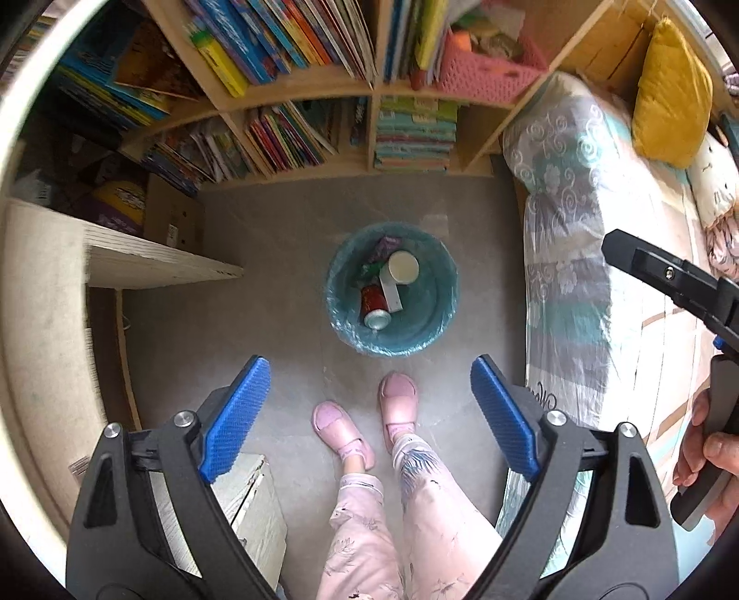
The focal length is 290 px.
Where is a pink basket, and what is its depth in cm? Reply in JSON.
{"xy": [485, 76], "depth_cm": 35.1}
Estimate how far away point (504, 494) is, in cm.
76.3
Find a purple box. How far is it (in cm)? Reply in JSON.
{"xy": [386, 244], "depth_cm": 59.4}
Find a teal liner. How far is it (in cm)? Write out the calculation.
Position in the image: (427, 323)
Edge pixels: (325, 289), (458, 289)
Size in the image = 458 - 325 = 133 px
Real size ~ 24.6 cm
Distance from the camera = focal length * real size / size in the image = 290 * 24.6 / 133 = 53.6 cm
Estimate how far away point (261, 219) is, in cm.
76.6
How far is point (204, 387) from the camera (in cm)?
72.5
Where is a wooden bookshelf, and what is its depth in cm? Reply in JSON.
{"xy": [323, 93], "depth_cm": 41.7}
